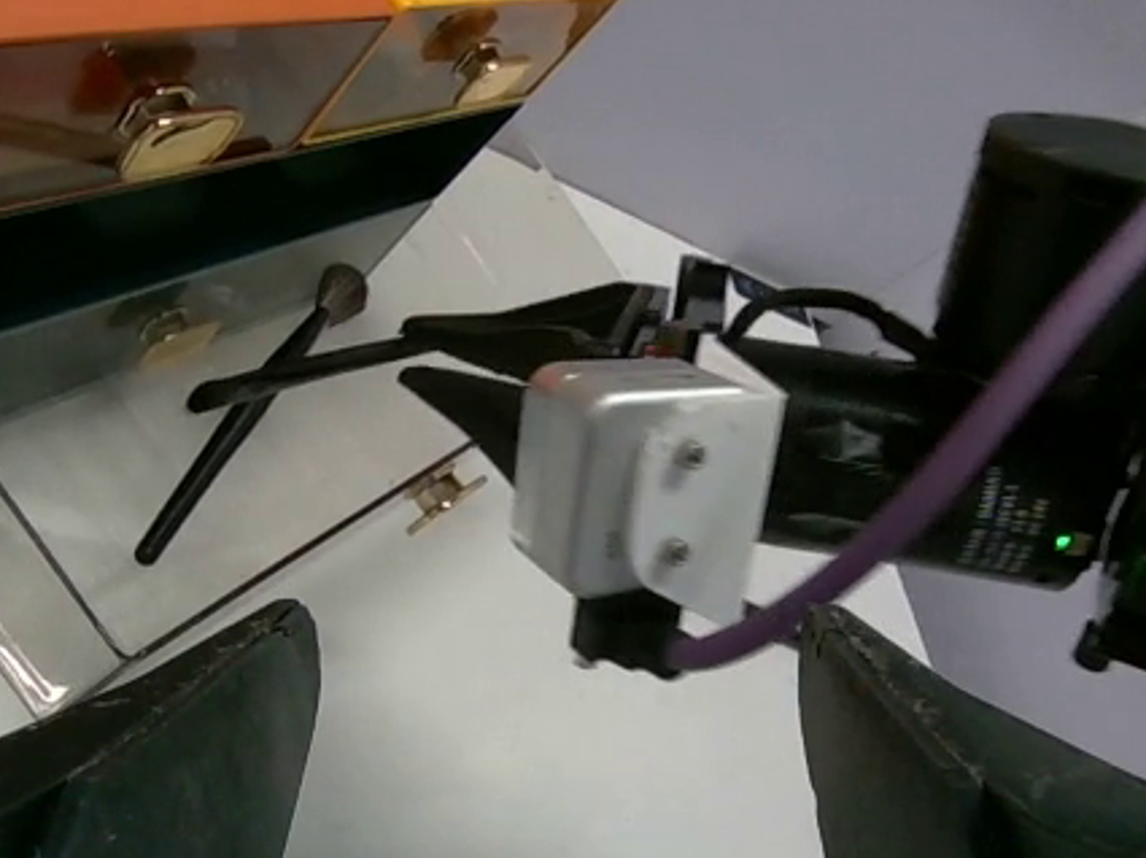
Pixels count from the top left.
How wide does the gold knob at pixel <171, 133> measure (cm)? -> Around 3.4 cm
